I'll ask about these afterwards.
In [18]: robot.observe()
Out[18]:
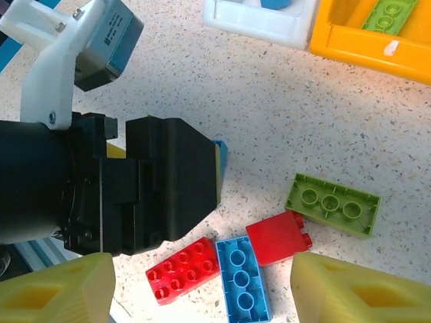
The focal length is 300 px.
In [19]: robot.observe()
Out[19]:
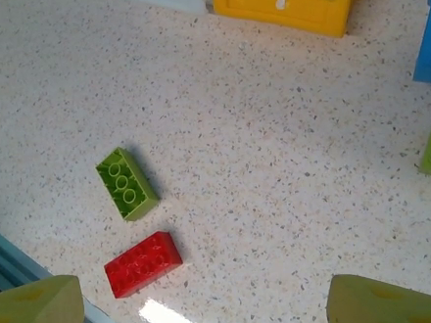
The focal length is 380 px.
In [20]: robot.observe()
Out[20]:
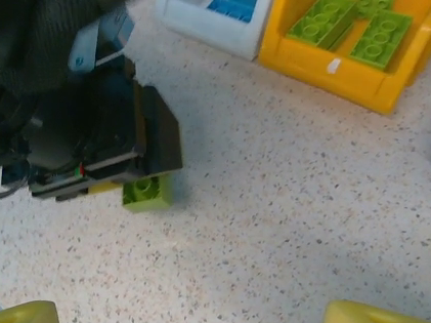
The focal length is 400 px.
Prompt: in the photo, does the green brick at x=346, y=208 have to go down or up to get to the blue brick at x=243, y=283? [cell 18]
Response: down

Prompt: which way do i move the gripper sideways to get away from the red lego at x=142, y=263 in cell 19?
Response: right

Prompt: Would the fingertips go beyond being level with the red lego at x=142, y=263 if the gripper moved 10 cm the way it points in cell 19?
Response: No

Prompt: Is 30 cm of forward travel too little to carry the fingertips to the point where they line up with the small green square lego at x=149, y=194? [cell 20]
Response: No

